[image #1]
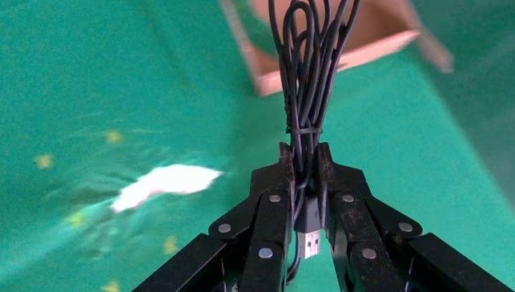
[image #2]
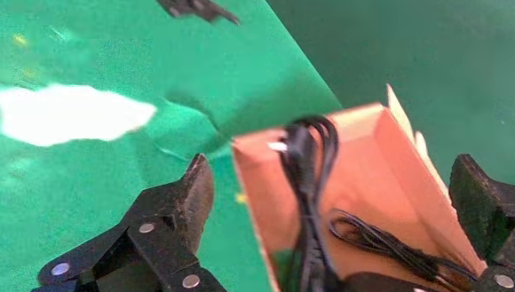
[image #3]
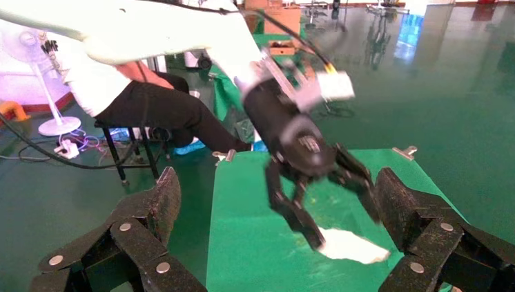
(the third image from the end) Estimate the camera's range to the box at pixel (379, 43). 37 cm
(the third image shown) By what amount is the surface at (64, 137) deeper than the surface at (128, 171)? 32 cm
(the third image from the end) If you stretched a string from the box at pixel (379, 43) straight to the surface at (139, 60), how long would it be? 26 cm
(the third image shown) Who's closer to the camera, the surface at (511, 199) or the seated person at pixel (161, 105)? the seated person at pixel (161, 105)
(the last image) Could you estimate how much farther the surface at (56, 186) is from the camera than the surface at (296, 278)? 132 cm
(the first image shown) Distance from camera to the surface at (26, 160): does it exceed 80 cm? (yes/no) no
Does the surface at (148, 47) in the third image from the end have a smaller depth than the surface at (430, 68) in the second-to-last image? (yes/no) yes
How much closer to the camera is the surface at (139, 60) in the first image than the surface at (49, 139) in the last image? 192 cm
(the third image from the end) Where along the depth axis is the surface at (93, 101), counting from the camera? 36 cm
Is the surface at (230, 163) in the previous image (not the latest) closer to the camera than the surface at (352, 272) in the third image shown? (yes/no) yes
